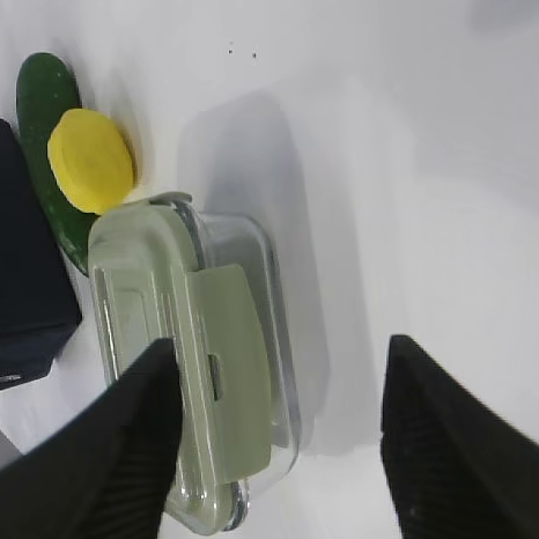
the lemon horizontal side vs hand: Left
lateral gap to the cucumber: 15.4 cm left
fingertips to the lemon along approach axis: 23.5 cm
